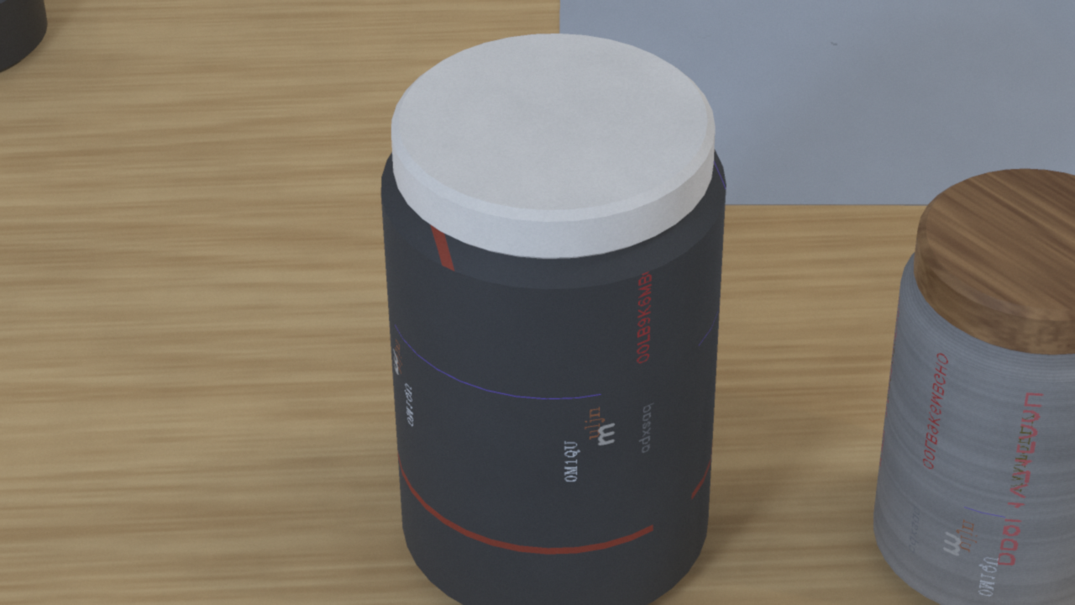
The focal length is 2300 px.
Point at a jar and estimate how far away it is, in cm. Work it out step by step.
Position in the image: (553, 320)
Opposite edges: (389, 319), (718, 319)
Apparent size = 718 − 389 = 329 px
Actual size ≈ 8.7 cm
Distance from the camera = focal length × actual size ÷ apparent size = 2300 × 8.7 ÷ 329 = 60.8 cm
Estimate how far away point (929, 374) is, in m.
0.602
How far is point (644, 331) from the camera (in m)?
0.579
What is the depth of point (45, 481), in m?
0.694
